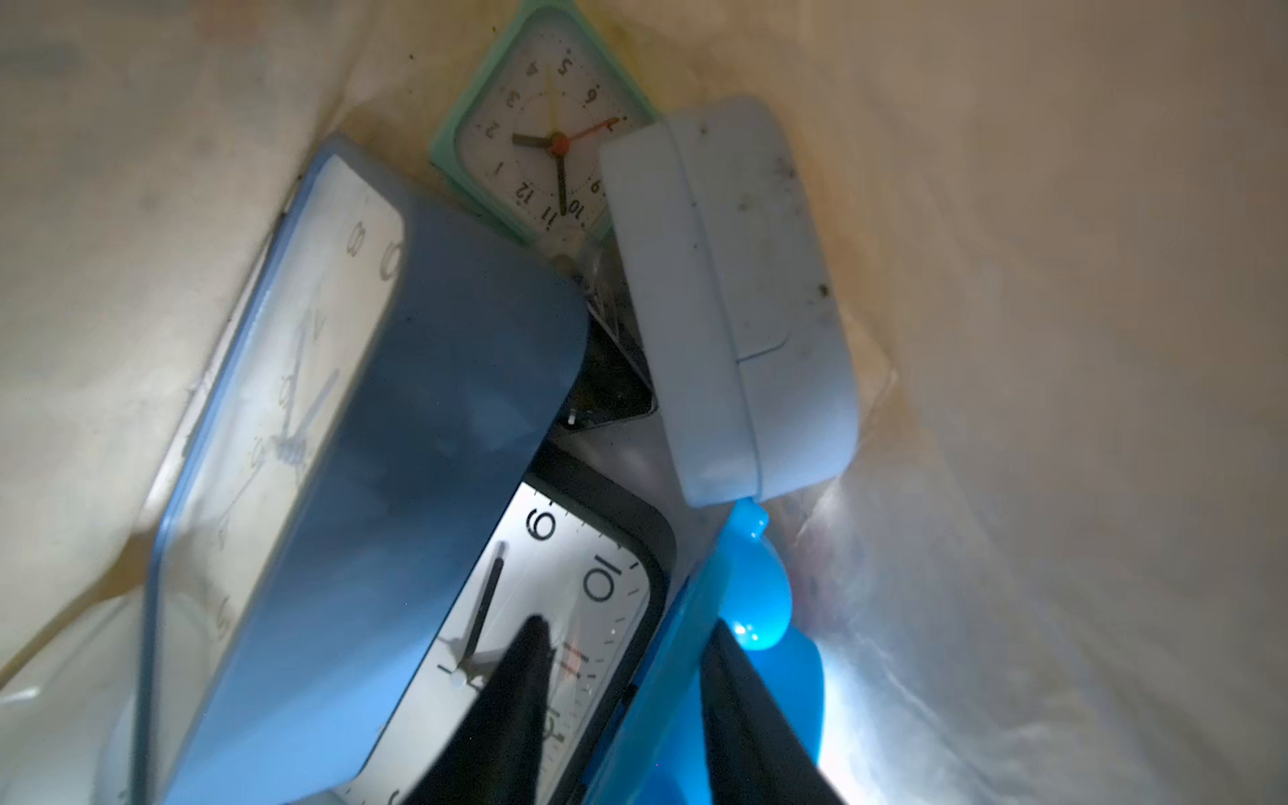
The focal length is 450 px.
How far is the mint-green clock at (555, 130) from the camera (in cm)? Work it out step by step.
Actual span ≈ 7.4 cm
Endpoints: (494, 215), (611, 54)
Apparent span = √((611 - 494)² + (215 - 54)²) = 199 px
Distance from the camera = focal length · actual span / apparent span = 450 · 7.4 / 199 = 16.7 cm
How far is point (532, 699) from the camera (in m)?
0.079
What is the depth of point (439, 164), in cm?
17.6
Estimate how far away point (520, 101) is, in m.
0.178
